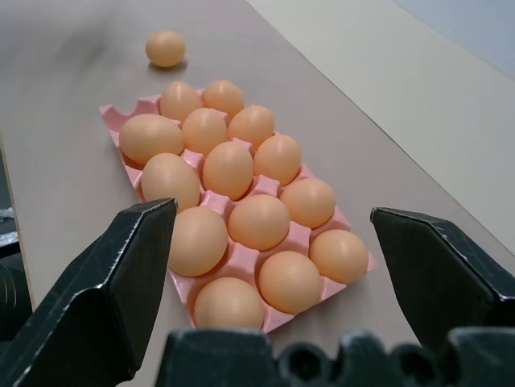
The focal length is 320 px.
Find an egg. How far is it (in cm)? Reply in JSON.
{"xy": [228, 302], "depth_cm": 18.1}
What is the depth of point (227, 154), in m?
0.248
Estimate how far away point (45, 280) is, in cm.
20.2
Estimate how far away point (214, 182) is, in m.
0.246
